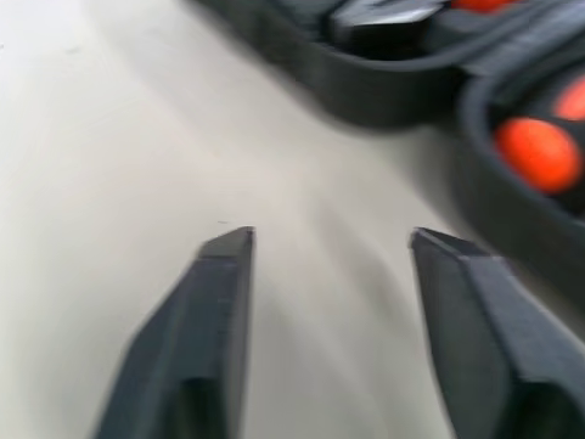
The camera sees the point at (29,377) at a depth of 4.2 in.
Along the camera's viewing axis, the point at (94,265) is 4.9 in out.
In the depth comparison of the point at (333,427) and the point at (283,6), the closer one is the point at (333,427).
